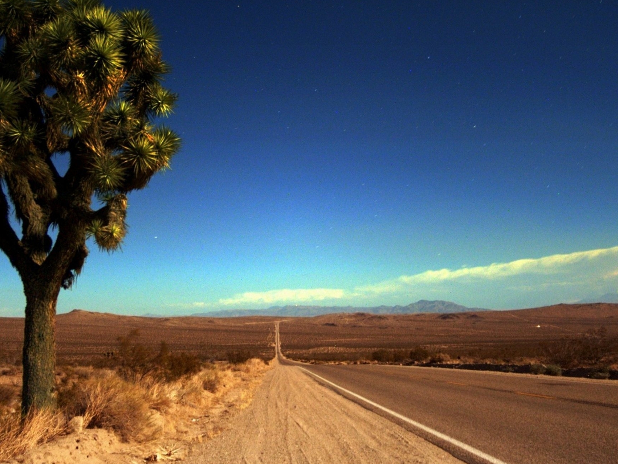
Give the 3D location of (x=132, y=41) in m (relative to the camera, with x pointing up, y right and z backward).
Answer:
(3.80, -3.53, -9.27)

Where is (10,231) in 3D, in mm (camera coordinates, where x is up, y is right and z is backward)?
(9, -5288, -8106)

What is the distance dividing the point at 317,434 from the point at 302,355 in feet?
193

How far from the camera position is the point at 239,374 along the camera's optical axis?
2372 centimetres

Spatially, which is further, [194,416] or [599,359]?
[599,359]

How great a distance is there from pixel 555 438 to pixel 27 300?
8861 millimetres

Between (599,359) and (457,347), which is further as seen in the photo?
(457,347)

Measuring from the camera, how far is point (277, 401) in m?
13.6

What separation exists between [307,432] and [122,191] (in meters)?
5.68

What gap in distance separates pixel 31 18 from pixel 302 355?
60.2 m

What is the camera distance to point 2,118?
7.61 metres

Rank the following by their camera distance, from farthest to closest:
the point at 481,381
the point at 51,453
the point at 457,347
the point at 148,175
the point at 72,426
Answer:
the point at 457,347 > the point at 481,381 > the point at 148,175 > the point at 72,426 > the point at 51,453

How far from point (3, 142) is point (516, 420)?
10.4m

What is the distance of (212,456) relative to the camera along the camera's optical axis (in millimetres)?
7169

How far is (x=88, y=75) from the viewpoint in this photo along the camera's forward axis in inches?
332

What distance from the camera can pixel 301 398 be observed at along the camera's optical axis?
46.1 ft

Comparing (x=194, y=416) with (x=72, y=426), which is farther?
(x=194, y=416)

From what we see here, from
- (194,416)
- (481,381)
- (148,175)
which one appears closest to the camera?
(148,175)

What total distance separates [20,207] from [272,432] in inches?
241

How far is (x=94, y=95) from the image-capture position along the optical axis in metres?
8.67

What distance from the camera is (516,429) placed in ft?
28.1

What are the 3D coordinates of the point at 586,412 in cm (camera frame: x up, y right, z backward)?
(-367, 561, -1018)

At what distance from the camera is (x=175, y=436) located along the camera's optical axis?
873cm
